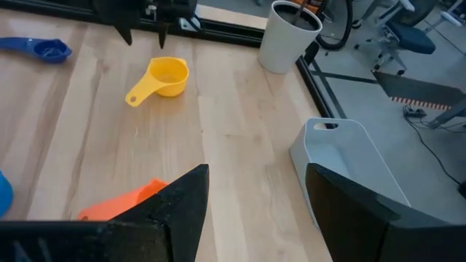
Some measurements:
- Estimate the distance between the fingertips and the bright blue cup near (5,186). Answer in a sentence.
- The Euclidean distance from the gripper fingertips to the bright blue cup near (5,186) is 32.9cm.
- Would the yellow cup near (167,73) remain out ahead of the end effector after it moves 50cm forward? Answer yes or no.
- No
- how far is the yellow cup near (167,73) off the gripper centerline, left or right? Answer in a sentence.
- The arm's lateral step to align the jaws with the yellow cup near (167,73) is 14.7cm left.
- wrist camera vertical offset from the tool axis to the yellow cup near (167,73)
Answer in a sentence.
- In the gripper's frame, the yellow cup near (167,73) sits relative to its pointing line, up or down, at 0.1cm up.
